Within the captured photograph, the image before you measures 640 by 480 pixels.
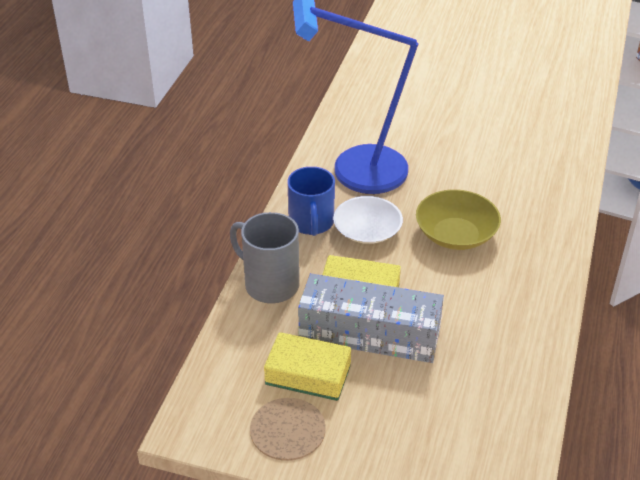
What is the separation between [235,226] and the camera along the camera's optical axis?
4.993ft

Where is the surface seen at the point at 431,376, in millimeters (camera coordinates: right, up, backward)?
(154, -189, -1421)

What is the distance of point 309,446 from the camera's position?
1.33 metres

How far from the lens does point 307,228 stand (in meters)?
1.63

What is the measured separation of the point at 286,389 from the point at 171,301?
143.8cm

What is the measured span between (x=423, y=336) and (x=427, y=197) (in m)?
0.32

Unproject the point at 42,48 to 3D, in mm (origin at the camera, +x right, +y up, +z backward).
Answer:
(-1013, 699, -3749)

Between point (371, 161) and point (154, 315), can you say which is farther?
point (154, 315)

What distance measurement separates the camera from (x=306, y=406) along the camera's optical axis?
1.38 m

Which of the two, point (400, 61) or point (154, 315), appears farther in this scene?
point (154, 315)

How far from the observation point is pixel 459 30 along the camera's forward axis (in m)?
2.10

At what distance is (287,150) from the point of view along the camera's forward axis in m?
3.29

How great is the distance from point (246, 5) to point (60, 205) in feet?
4.25

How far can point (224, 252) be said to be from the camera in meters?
2.94

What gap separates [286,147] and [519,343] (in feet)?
6.34

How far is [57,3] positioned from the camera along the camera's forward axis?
3299 mm

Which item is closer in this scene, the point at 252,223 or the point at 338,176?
the point at 252,223

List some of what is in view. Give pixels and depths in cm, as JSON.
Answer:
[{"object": "bowl", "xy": [368, 219], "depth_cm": 165.9}, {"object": "box", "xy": [371, 317], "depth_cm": 141.0}]
